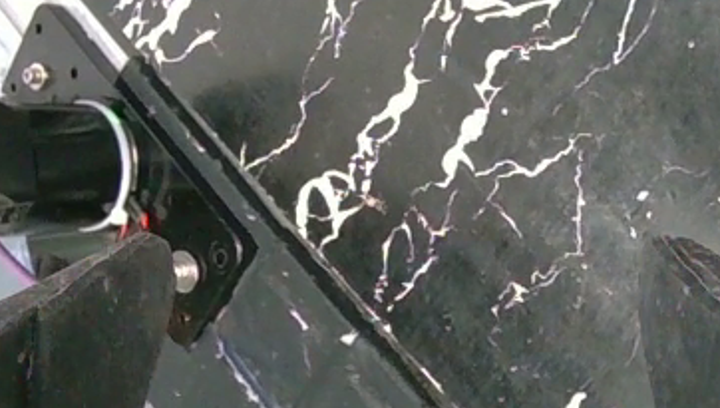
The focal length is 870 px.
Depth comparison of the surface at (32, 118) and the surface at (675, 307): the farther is the surface at (32, 118).
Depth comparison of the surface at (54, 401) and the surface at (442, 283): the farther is the surface at (442, 283).
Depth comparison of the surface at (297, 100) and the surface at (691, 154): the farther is the surface at (297, 100).
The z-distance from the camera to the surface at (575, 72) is 29.6 cm.
